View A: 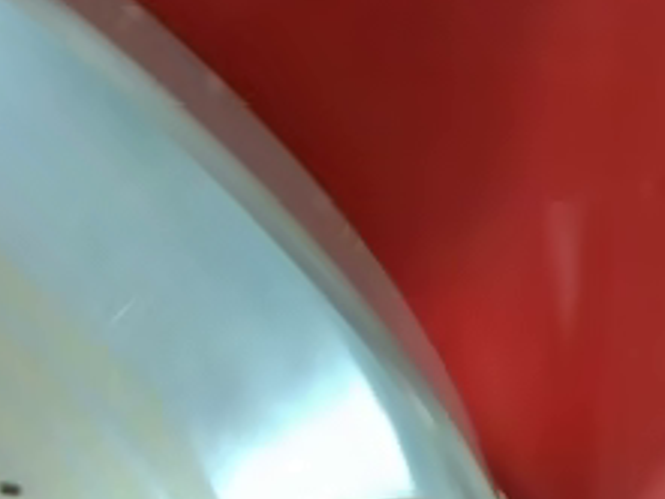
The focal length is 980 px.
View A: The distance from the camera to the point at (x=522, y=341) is 9 cm.
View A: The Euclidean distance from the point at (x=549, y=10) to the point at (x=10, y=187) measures 5 cm.
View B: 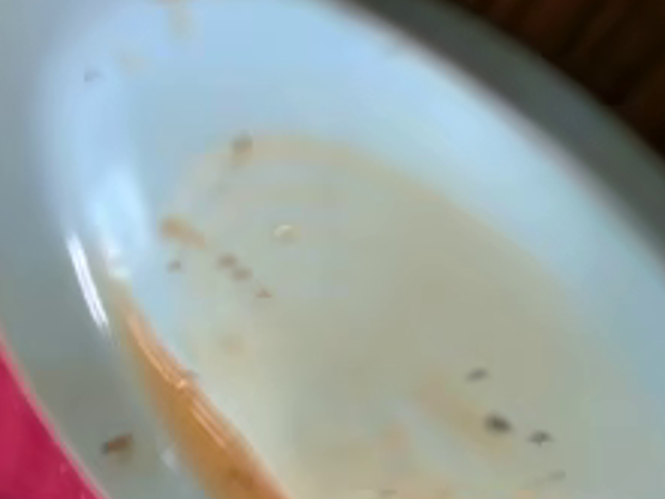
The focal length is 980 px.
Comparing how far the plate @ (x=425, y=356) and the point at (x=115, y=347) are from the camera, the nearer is the plate @ (x=425, y=356).
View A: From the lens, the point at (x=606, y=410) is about 9 cm away.
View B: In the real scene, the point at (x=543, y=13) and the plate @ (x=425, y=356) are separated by 5 cm, point to point.
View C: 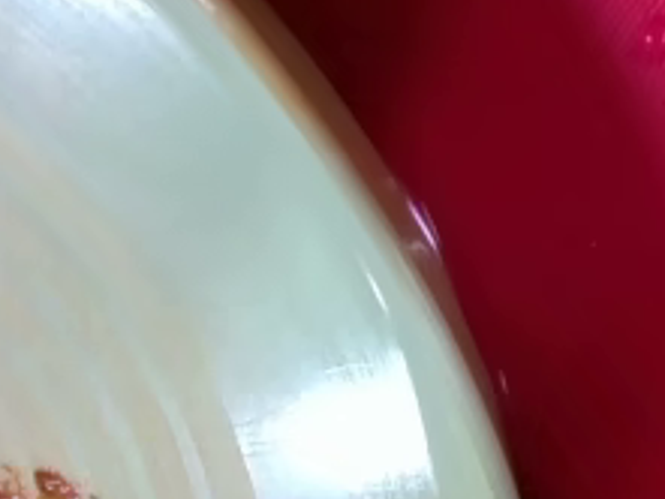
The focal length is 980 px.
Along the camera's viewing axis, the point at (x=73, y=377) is 11 cm out.
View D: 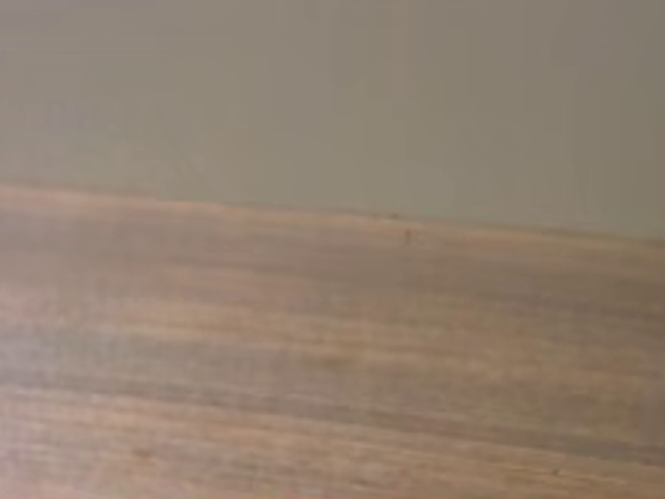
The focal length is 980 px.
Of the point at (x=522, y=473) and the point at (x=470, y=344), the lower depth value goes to the point at (x=522, y=473).
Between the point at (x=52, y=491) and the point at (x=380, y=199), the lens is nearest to the point at (x=52, y=491).
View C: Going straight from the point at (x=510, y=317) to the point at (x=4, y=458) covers 6 cm.
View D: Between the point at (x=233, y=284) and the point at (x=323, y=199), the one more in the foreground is the point at (x=233, y=284).
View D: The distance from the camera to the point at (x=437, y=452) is 42 cm.
